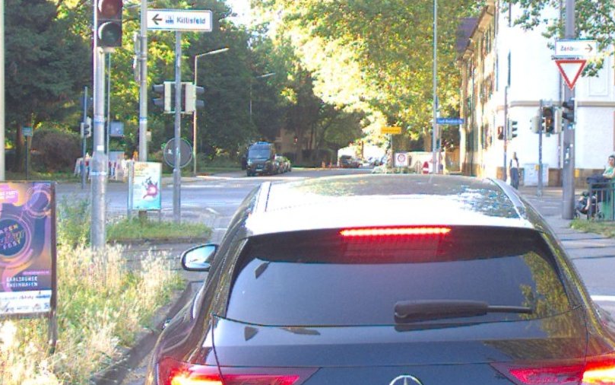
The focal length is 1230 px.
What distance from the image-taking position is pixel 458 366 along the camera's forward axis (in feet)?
12.0

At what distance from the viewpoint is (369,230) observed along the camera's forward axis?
3985 millimetres

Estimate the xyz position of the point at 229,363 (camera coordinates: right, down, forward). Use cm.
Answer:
(-24, 50, 380)

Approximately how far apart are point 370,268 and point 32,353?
16.0 ft

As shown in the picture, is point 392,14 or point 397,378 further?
point 392,14

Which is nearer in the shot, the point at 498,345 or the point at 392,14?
the point at 498,345

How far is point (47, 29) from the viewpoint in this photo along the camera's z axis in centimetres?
6551

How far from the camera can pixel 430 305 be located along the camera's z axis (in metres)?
3.71

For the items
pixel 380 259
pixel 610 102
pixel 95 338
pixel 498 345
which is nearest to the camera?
pixel 498 345

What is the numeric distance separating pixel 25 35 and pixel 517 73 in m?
23.5

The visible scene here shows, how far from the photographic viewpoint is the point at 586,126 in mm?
57700

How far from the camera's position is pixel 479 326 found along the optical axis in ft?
12.3

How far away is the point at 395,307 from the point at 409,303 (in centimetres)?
7

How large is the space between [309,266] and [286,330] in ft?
1.01

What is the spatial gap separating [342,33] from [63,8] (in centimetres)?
1595

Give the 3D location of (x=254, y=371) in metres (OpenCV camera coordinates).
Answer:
(-0.16, 0.51, 3.67)

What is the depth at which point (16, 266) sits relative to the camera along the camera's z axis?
8381mm

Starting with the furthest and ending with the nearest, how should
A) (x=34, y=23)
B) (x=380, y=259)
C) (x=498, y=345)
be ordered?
(x=34, y=23) → (x=380, y=259) → (x=498, y=345)

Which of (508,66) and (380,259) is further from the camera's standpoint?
(508,66)

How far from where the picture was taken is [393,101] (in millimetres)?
62555

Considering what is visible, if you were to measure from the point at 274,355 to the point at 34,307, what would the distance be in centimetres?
507

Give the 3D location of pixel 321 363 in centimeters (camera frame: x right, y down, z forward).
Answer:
(4, 48, 363)

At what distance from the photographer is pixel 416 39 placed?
63291 millimetres
